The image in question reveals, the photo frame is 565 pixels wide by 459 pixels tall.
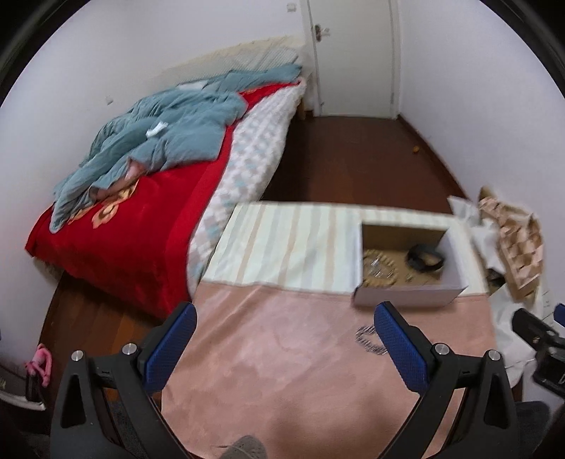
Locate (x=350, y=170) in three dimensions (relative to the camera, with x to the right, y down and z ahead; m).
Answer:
(0.437, -0.462, 1.335)

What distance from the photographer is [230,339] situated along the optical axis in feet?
1.032

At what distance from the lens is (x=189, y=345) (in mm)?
308

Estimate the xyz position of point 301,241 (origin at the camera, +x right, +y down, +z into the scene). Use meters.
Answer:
(0.034, 0.003, 0.427)

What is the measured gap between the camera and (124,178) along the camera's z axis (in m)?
0.604

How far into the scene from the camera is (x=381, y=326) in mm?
99

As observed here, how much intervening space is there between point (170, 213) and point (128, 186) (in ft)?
1.249

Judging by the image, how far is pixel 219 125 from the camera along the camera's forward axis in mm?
674

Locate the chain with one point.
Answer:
(369, 339)

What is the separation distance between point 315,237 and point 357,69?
2167 mm

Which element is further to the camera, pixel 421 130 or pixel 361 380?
pixel 421 130

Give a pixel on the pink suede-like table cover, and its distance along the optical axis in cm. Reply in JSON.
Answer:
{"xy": [283, 353], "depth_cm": 29.5}

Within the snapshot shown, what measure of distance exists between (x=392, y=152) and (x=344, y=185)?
0.652 meters

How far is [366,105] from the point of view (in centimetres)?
188.7

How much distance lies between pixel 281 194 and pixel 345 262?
912 mm

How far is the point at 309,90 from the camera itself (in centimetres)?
186.7

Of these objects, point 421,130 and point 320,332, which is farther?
point 421,130

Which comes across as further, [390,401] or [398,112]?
[398,112]

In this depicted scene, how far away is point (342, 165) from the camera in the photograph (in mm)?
1377
